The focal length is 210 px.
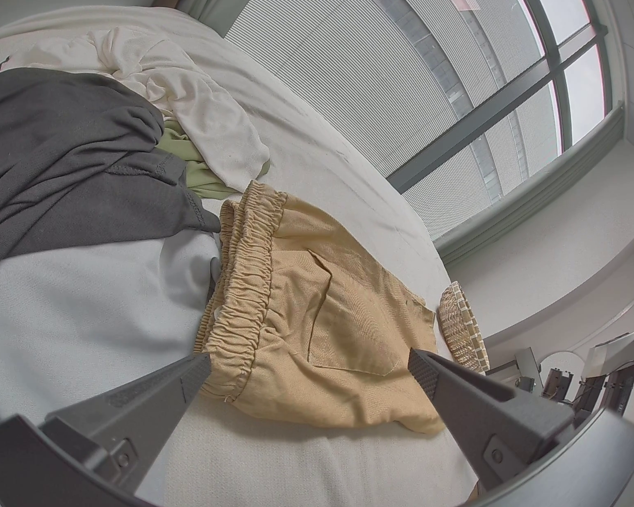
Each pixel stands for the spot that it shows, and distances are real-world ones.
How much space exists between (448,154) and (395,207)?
27.70 inches

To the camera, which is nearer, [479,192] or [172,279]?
[172,279]

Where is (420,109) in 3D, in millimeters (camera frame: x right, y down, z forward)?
(637, -860, 1058)

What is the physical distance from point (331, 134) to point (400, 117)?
63.2 cm

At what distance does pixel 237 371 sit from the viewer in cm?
10.1

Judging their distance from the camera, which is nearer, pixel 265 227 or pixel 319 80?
pixel 265 227

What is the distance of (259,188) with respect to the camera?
160 mm

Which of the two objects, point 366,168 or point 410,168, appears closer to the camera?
point 366,168

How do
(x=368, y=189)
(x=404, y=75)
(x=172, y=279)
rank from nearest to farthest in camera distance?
1. (x=172, y=279)
2. (x=368, y=189)
3. (x=404, y=75)

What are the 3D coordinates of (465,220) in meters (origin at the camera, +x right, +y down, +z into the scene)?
(1.276, -0.273, 1.608)

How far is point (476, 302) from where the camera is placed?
1.648m

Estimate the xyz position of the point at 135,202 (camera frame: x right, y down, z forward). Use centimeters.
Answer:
(-11.5, -3.2, 10.6)

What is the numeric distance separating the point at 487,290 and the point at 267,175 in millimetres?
2119

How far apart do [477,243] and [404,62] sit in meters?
1.557

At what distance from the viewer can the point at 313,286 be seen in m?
0.163

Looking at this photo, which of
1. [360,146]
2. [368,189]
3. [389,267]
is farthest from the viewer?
[360,146]

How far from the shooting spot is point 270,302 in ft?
0.429

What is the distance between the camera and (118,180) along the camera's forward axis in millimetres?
99

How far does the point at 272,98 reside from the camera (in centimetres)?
48.9

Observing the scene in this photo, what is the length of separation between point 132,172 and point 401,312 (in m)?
0.376

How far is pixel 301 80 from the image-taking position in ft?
2.940

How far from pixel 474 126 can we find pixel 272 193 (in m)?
1.531

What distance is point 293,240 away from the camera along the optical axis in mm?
184
